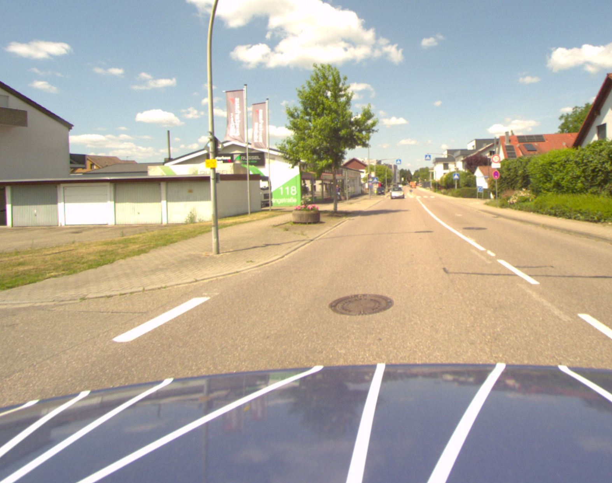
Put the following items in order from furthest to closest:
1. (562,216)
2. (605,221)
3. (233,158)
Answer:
1. (233,158)
2. (562,216)
3. (605,221)

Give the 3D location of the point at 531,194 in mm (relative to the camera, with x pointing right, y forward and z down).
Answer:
(12689, 17683, -2507)

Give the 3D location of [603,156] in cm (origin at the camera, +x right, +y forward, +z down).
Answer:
(1107, 1096, -302)

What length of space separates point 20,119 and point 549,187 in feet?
116

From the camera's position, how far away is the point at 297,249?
34.1 feet

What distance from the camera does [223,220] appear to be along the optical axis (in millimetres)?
18837

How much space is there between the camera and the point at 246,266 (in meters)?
8.49

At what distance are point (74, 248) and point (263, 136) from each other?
42.6ft

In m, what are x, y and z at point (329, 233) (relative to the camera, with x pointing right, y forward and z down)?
(1.00, 13.60, -0.32)

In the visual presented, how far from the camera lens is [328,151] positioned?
65.8 ft

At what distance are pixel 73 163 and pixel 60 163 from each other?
297cm

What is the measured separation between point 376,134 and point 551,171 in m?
9.42

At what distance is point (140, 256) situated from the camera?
10396mm

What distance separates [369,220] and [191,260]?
32.3 ft

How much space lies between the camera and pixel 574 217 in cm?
1172

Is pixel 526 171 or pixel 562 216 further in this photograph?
pixel 526 171

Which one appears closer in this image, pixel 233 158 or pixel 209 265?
pixel 209 265

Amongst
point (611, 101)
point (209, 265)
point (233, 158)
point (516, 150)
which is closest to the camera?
point (209, 265)

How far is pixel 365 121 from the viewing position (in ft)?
61.8

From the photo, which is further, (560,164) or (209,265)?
(560,164)

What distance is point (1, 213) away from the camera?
2467cm

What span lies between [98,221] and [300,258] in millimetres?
15602

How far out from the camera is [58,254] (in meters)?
11.4
